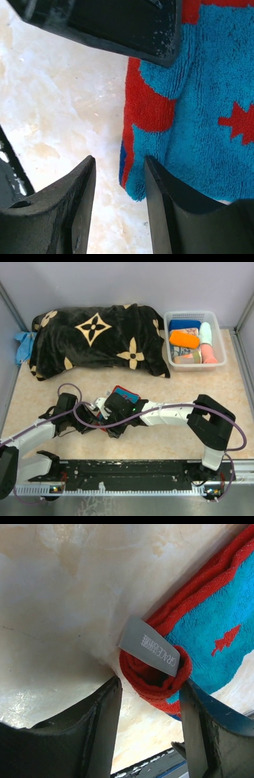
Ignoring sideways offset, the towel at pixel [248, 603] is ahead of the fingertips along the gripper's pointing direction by 5.6 centimetres.
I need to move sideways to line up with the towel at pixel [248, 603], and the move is 7.5 centimetres to the right.
